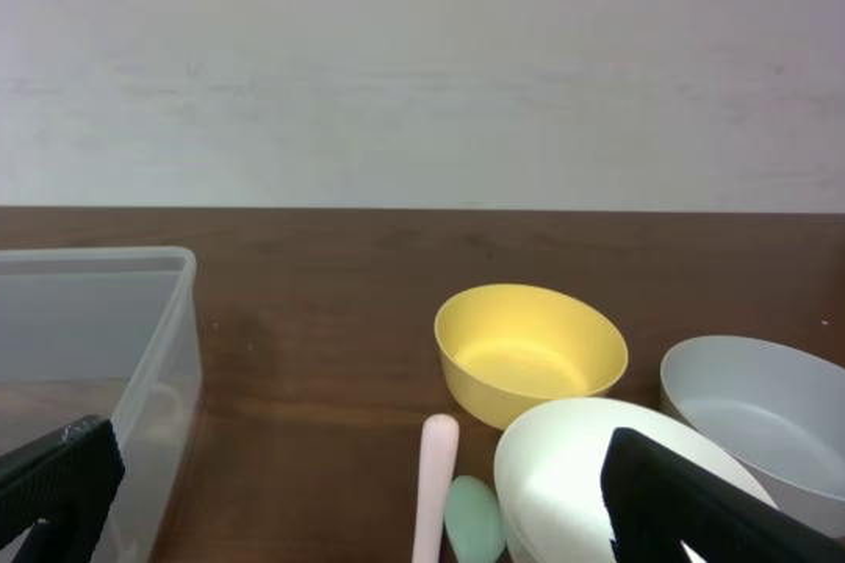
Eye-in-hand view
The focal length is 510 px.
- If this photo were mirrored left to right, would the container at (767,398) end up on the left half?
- Yes
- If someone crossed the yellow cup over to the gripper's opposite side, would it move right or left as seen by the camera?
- Left
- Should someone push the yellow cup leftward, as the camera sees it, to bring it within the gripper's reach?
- Yes
